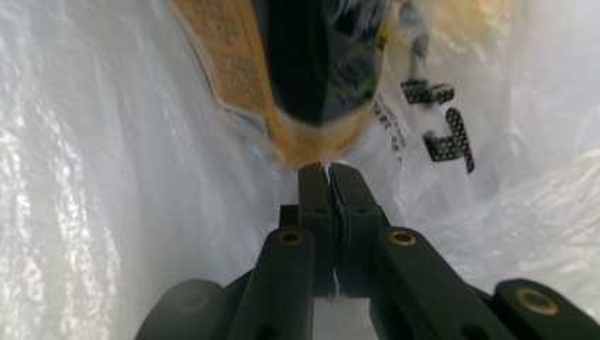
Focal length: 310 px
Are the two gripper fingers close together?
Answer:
Yes
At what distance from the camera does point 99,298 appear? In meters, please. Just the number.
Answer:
0.123
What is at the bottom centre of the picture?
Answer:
A black two-fingered gripper
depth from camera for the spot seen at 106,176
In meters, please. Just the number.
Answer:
0.124
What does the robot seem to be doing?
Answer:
Reaching for a packaged item
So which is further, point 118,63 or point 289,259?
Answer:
point 118,63
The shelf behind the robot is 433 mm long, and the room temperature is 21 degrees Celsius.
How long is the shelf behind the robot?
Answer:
433 mm
